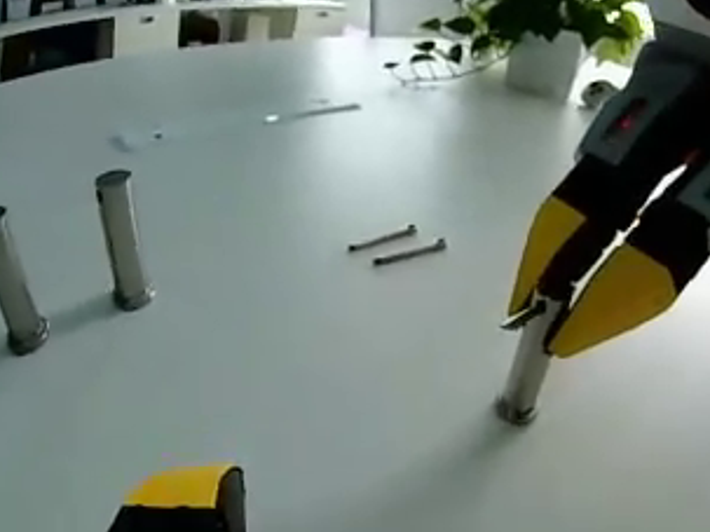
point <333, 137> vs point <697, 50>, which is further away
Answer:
Point <333, 137>, it's more distant.
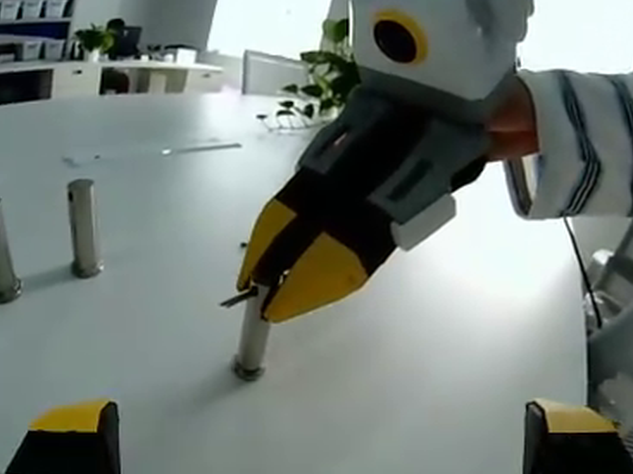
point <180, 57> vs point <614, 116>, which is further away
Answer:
Point <180, 57>, it's more distant.
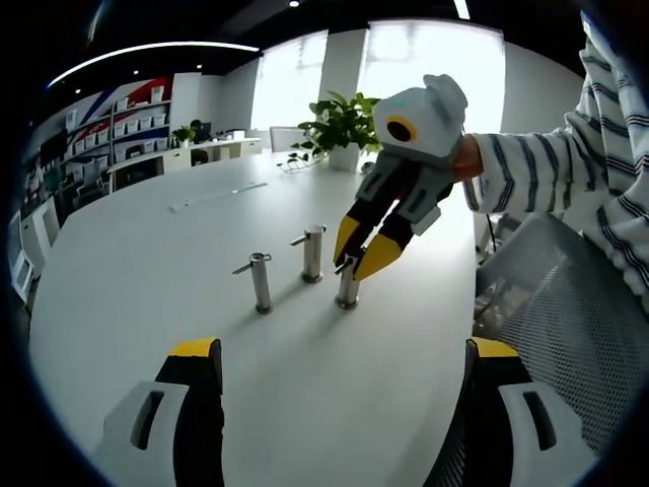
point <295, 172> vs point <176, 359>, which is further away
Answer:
Point <295, 172>, it's more distant.
